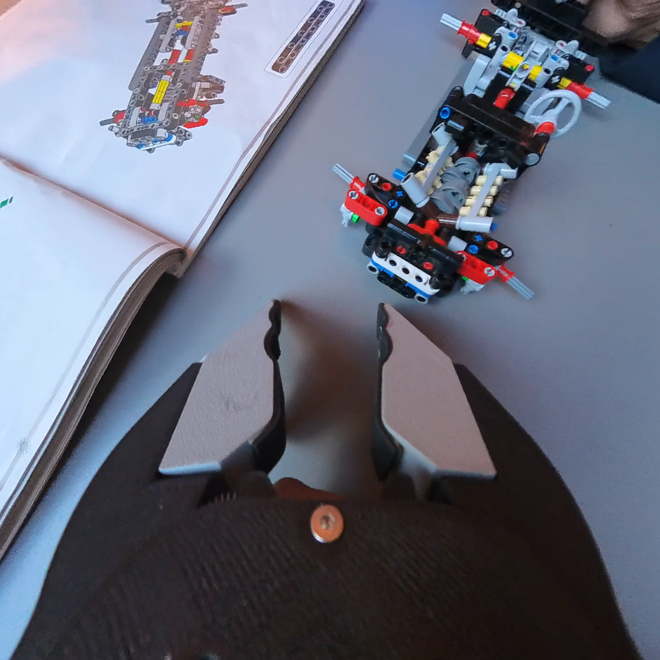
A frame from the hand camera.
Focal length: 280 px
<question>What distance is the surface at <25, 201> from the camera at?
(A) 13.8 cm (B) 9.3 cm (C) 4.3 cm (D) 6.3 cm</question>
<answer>A</answer>
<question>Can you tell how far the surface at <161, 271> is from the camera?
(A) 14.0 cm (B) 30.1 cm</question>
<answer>A</answer>
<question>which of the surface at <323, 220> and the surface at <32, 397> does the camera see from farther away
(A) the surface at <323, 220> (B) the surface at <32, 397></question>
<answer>A</answer>
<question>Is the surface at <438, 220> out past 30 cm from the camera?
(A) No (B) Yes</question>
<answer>A</answer>
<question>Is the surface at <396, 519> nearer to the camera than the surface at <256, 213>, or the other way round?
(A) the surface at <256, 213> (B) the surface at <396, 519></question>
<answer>B</answer>
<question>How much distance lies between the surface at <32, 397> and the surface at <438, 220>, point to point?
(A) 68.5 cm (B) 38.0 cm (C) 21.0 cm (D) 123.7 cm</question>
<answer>C</answer>
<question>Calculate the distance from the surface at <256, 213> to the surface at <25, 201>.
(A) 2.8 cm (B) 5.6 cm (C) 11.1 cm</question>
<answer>C</answer>
